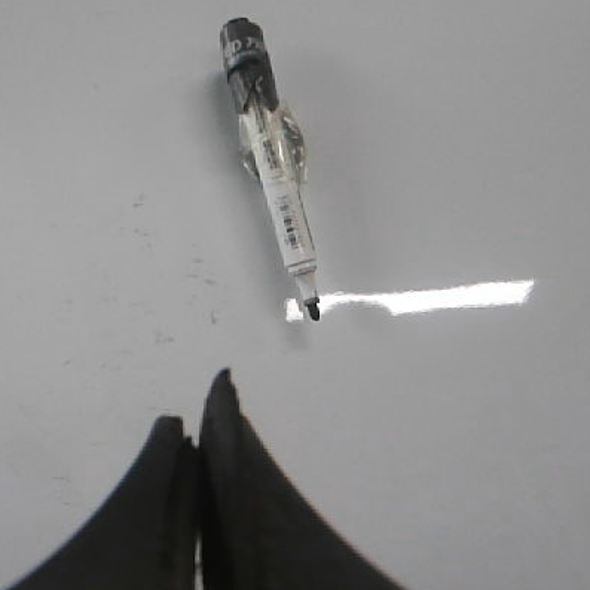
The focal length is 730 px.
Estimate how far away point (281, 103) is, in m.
0.34
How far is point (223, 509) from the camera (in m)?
0.10
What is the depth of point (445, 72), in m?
0.34
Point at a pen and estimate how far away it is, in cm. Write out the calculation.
Pixel: (271, 140)
Endpoints: (245, 18), (307, 313)
Size in pixels = sqrt((307 - 245)^2 + (313 - 18)^2) = 301 px
True size ≈ 13.4 cm
Distance from the camera = focal length * true size / size in pixels = 730 * 13.4 / 301 = 32.5 cm
